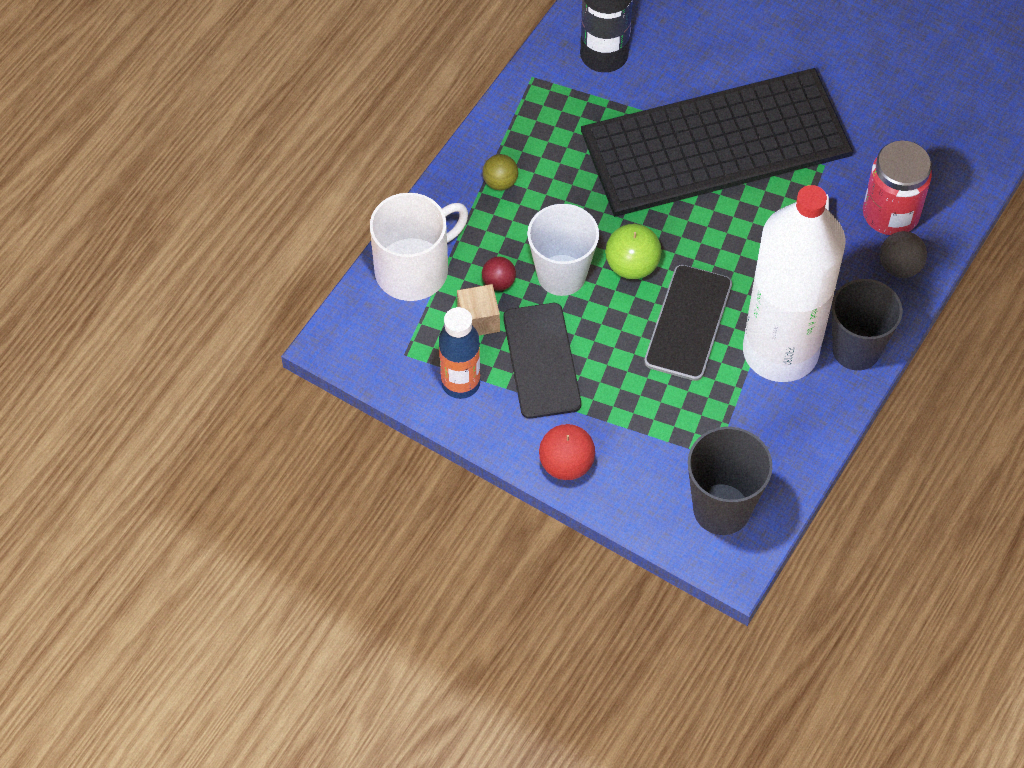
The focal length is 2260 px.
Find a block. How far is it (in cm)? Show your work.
Location: (481, 308)
Endpoints: (474, 287), (483, 334)
Size in the image = sqrt((483 - 474)**2 + (334 - 287)**2) = 48 px
Physical size ~ 5.5 cm
Depth = focal length * physical size / size in the image = 2260 * 5.5 / 48 = 259.0 cm
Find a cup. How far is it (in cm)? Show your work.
Location: (562, 247)
Endpoints: (545, 289), (572, 205)
Size in the image = sqrt((572 - 545)**2 + (289 - 205)**2) = 88 px
Physical size ~ 10.2 cm
Depth = focal length * physical size / size in the image = 2260 * 10.2 / 88 = 262.0 cm
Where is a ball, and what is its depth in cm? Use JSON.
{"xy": [499, 273], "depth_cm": 259.7}
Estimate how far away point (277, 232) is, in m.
3.599
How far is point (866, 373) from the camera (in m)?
2.575
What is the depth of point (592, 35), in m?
2.726
